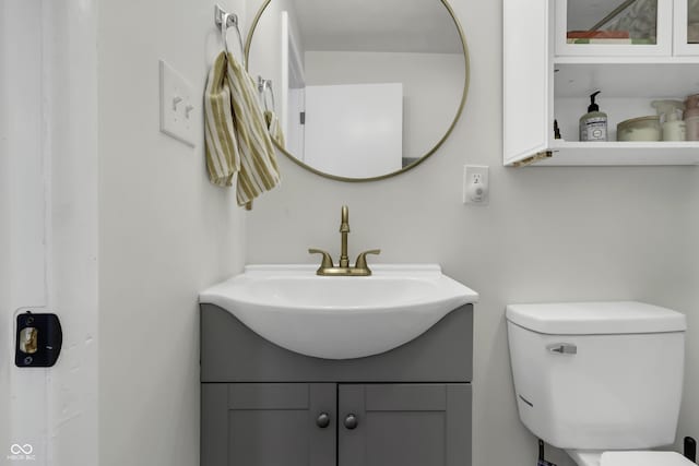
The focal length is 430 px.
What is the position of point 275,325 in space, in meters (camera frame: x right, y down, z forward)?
(-0.15, 0.18, 0.86)

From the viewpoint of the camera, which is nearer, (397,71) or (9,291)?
(9,291)

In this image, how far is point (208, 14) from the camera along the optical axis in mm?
999

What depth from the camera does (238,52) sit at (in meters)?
1.27

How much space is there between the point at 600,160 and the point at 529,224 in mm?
276

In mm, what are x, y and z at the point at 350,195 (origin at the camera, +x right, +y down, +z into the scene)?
(2, -120, 1390)

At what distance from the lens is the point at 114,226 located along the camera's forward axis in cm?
60

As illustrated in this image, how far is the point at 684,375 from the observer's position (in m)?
1.38

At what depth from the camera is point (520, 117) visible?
1244 mm

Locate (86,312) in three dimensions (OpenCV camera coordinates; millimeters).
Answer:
(-329, 100, 540)

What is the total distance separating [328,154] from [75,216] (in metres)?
0.93

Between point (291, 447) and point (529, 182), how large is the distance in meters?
1.05

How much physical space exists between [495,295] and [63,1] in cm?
129

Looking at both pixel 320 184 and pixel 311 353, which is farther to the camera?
pixel 320 184

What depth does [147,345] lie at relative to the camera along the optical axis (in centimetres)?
71

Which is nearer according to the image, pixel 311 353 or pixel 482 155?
pixel 311 353

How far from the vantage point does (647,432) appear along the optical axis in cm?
120

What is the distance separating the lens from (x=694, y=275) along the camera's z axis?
4.52 ft

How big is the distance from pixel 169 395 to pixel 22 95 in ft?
1.80

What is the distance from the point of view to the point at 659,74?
47.4 inches

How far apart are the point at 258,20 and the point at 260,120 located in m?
0.49

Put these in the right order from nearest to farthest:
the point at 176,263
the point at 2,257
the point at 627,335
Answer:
the point at 2,257 → the point at 176,263 → the point at 627,335

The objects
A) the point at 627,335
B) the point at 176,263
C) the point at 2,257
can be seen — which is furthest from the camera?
the point at 627,335
